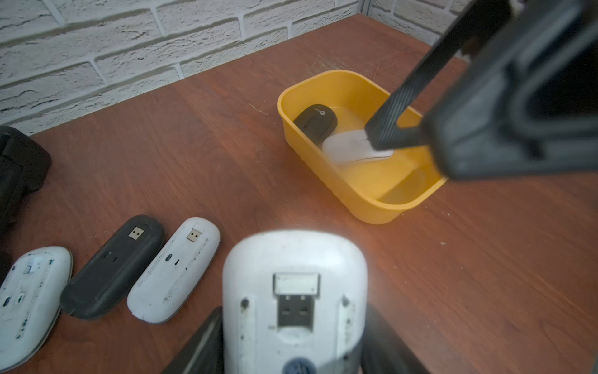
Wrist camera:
Using a depth slice that isolates whichever of the black mouse seen at (316, 120) and the clean white mouse seen at (160, 291) is nearer, would the slice exclude the clean white mouse seen at (160, 291)?

no

To lose sight of the clean white mouse seen at (160, 291) as quickly as possible by panning, which way should the camera go, right or left?

right

If the robot grabbed at the view's centre and missed the clean white mouse seen at (160, 291), which way should the next attempt move, left or right?

left

Someone ordered these by distance from the lens, farthest first: the clean white mouse seen at (160, 291), then the black mouse seen at (316, 120). Is that correct or wrong?

wrong

